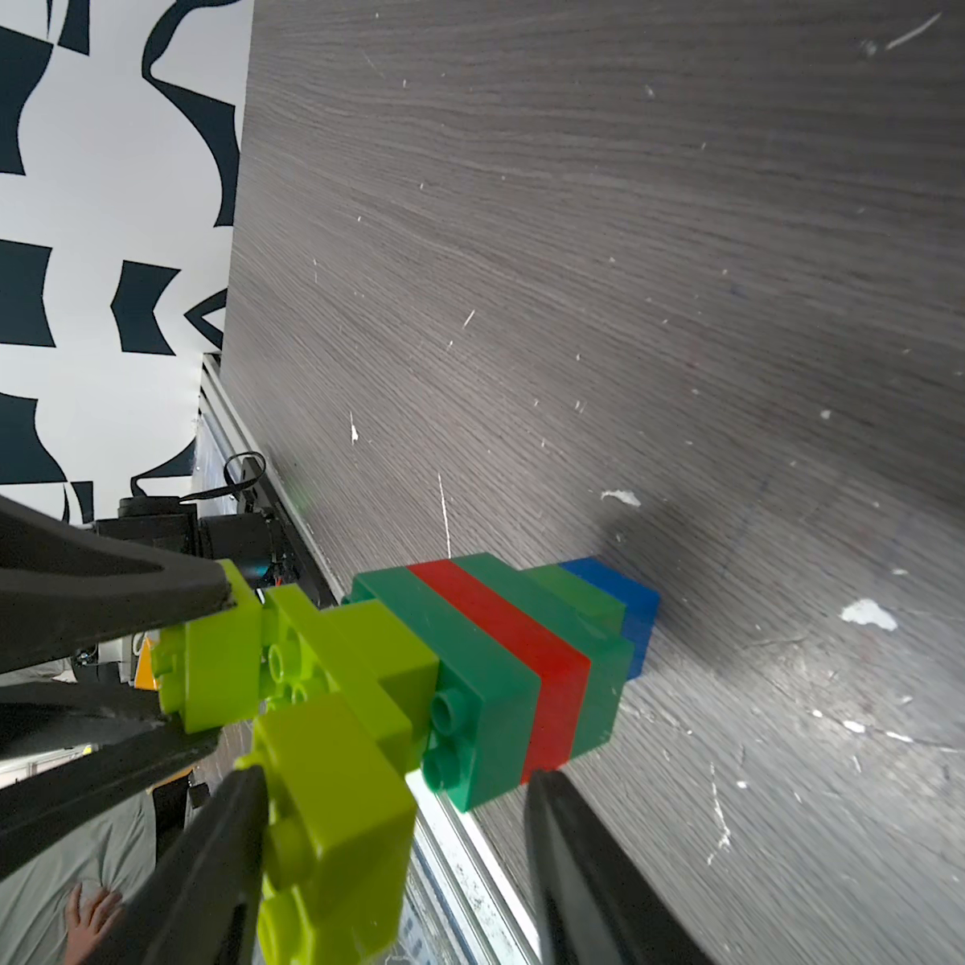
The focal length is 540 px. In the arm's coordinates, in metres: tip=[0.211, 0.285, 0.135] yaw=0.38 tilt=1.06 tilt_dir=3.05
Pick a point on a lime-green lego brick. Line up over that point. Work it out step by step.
Lime-green lego brick: pixel (341, 802)
Going straight down, the gripper lands at: (412, 796)
Error right in the picture ≈ -0.001 m
Error up in the picture ≈ 0.003 m
Picture right, in the arm's axes = (cos(yaw), sin(yaw)) = (cos(0.38), sin(0.38)) = (0.929, 0.371)
Picture up, in the arm's axes = (-sin(yaw), cos(yaw)) = (-0.371, 0.929)
Move = error right * picture right + error up * picture up = -0.001 * (0.929, 0.371) + 0.003 * (-0.371, 0.929) = (-0.002, 0.002) m
Goal = tip + move = (0.211, 0.285) + (-0.002, 0.002) = (0.209, 0.287) m
Length of the move = sqrt((-0.002)^2 + 0.002^2) = 0.003 m
Lined up before moving (within 0.02 m)? 0.003 < 0.02, so yes
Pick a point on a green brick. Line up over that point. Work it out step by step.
Green brick: pixel (593, 601)
Going straight down, the gripper lands at: (412, 796)
Error right in the picture ≈ -0.040 m, ignoring height (the point only appears right of the landing spot because of the viewpoint)
Error up in the picture ≈ 0.011 m
Picture right, in the arm's axes = (cos(yaw), sin(yaw)) = (cos(0.38), sin(0.38)) = (0.929, 0.371)
Picture up, in the arm's axes = (-sin(yaw), cos(yaw)) = (-0.371, 0.929)
Move = error right * picture right + error up * picture up = -0.040 * (0.929, 0.371) + 0.011 * (-0.371, 0.929) = (-0.041, -0.005) m
Goal = tip + move = (0.211, 0.285) + (-0.041, -0.005) = (0.170, 0.280) m
Length of the move = sqrt((-0.041)^2 + (-0.005)^2) = 0.041 m
Lined up before moving (within 0.02 m)? 0.041 >= 0.02, so no
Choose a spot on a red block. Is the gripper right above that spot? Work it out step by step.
Red block: pixel (556, 661)
Going straight down, the gripper lands at: (412, 796)
Error right in the picture ≈ -0.020 m, ignoring height (the point only appears right of the landing spot because of the viewpoint)
Error up in the picture ≈ 0.006 m
Picture right, in the arm's axes = (cos(yaw), sin(yaw)) = (cos(0.38), sin(0.38)) = (0.929, 0.371)
Picture up, in the arm's axes = (-sin(yaw), cos(yaw)) = (-0.371, 0.929)
Move = error right * picture right + error up * picture up = -0.020 * (0.929, 0.371) + 0.006 * (-0.371, 0.929) = (-0.021, -0.002) m
Goal = tip + move = (0.211, 0.285) + (-0.021, -0.002) = (0.190, 0.283) m
Length of the move = sqrt((-0.021)^2 + (-0.002)^2) = 0.021 m
Lined up (within 0.02 m)? 0.021 >= 0.02, so no
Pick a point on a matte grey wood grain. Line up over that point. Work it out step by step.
Matte grey wood grain: pixel (818, 266)
Going straight down, the gripper lands at: (412, 796)
Error right in the picture ≈ 0.011 m
Error up in the picture ≈ 0.104 m
Picture right, in the arm's axes = (cos(yaw), sin(yaw)) = (cos(0.38), sin(0.38)) = (0.929, 0.371)
Picture up, in the arm's axes = (-sin(yaw), cos(yaw)) = (-0.371, 0.929)
Move = error right * picture right + error up * picture up = 0.011 * (0.929, 0.371) + 0.104 * (-0.371, 0.929) = (-0.028, 0.101) m
Goal = tip + move = (0.211, 0.285) + (-0.028, 0.101) = (0.183, 0.386) m
Length of the move = sqrt((-0.028)^2 + 0.101^2) = 0.105 m
Lined up before moving (within 0.02 m)? 0.105 >= 0.02, so no
